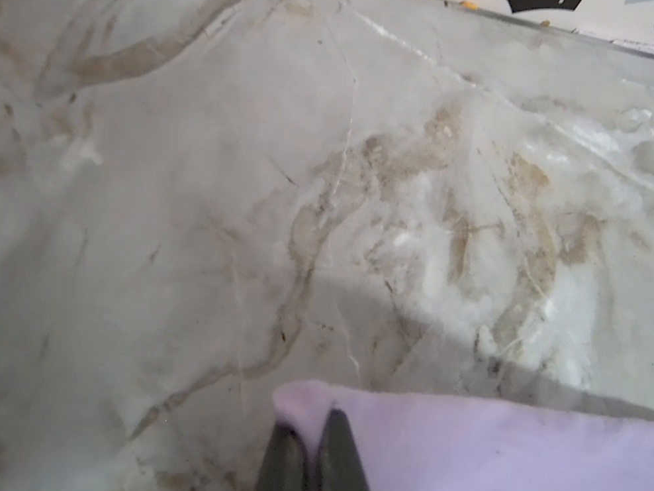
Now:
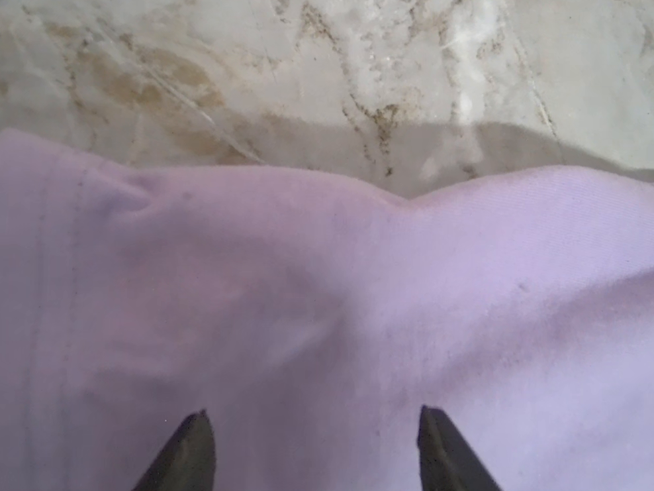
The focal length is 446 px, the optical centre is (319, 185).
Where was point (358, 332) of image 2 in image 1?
out of view
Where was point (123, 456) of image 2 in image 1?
out of view
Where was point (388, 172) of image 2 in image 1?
out of view
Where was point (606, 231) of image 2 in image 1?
out of view
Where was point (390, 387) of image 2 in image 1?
out of view
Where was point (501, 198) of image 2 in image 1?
out of view
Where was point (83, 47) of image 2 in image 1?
out of view
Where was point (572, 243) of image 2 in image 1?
out of view
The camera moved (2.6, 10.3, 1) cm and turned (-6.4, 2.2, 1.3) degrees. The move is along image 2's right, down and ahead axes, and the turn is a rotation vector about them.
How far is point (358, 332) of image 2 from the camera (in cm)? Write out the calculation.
Match in image 1: out of view, so can't triangulate
Depth ≈ 11.7 cm
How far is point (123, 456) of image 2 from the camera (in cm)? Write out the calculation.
Match in image 1: out of view, so can't triangulate
Depth ≈ 10.0 cm
